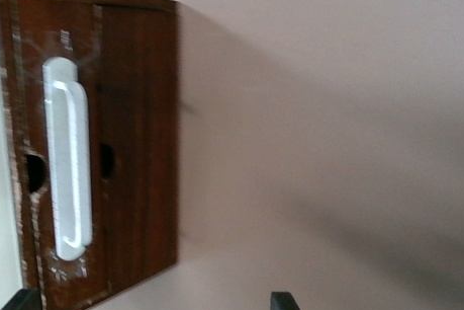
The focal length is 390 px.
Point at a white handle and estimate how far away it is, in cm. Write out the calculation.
Position in the image: (67, 102)
Endpoints: (62, 57), (76, 258)
Span in the image = √((76 − 62)² + (258 − 57)²) = 201 px
Physical span ≈ 20.9 cm
Depth = focal length × physical span / span in the image = 390 × 20.9 / 201 = 40.6 cm
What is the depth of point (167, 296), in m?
0.59
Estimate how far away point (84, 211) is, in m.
0.39
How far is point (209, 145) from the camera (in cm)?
46.4
